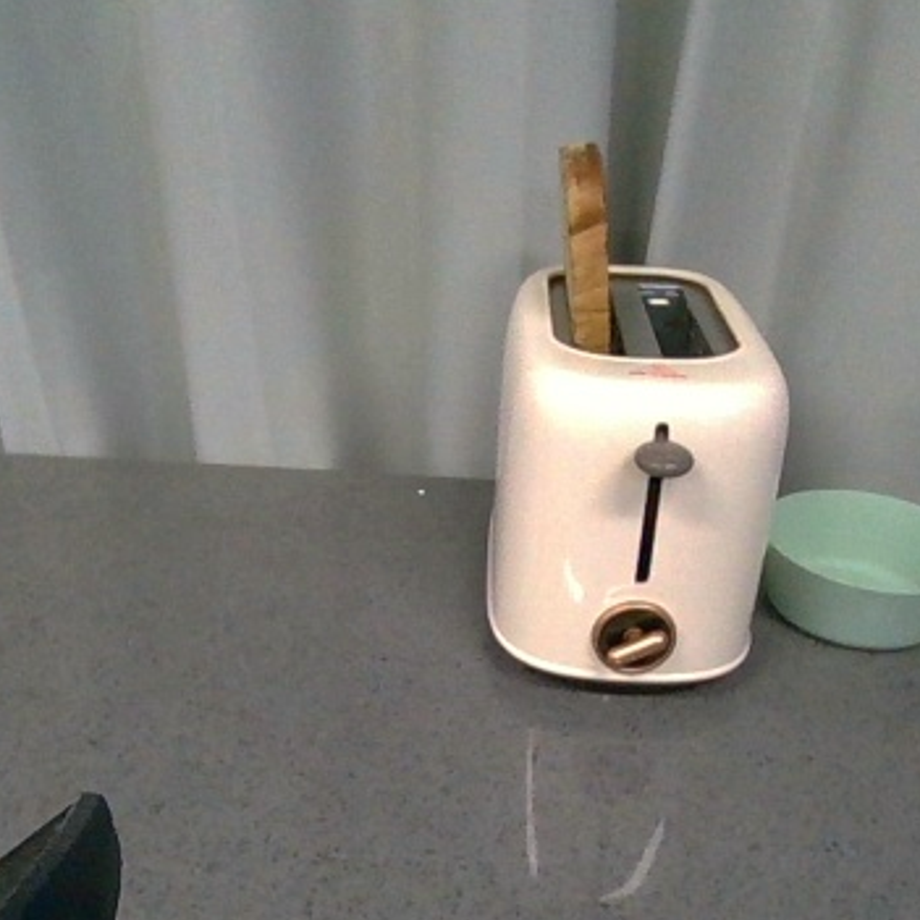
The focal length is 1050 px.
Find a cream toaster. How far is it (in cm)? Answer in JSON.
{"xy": [638, 454], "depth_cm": 43.8}
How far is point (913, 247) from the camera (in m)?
0.638
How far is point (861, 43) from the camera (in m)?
0.586
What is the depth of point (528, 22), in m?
0.573
